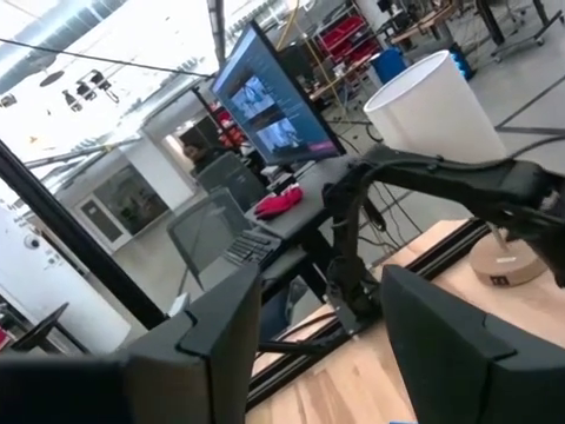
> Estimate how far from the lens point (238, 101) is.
143 cm
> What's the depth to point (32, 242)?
429 cm
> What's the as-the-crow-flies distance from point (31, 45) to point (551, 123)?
426 cm
